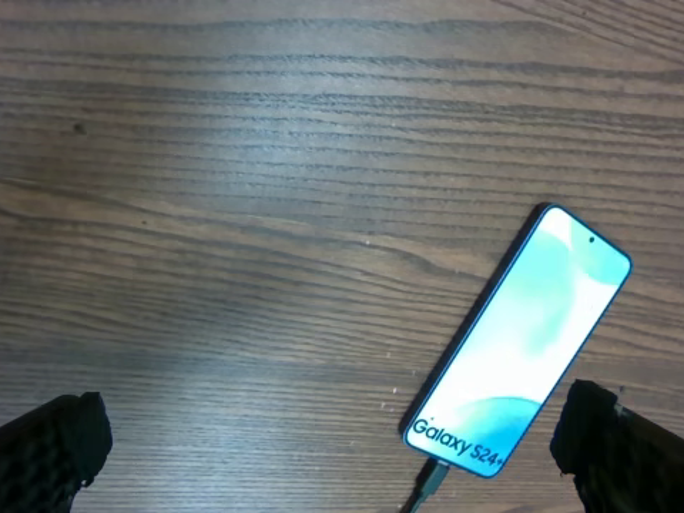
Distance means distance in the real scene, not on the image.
From the point at column 419, row 177 to the point at column 137, row 67 it is 13.8 cm.
The point at column 369, row 385 appears at a camera distance of 25.5 cm.
Between the point at column 661, row 123 and the point at column 419, row 177, the lens is nearest to the point at column 419, row 177.
With the point at column 137, row 67 set to zero depth, the point at column 681, row 148 sits at 9.4 cm.
